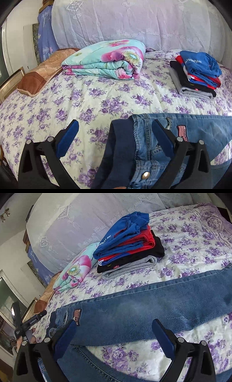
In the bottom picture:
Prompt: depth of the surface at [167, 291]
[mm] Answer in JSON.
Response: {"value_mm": 190}

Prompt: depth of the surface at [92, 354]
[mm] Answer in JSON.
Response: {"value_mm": 170}

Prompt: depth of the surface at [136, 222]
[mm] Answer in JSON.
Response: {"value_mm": 248}

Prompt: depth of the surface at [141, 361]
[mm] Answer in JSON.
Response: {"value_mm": 116}

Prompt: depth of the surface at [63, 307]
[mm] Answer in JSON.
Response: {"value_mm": 340}

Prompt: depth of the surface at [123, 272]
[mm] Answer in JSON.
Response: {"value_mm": 364}

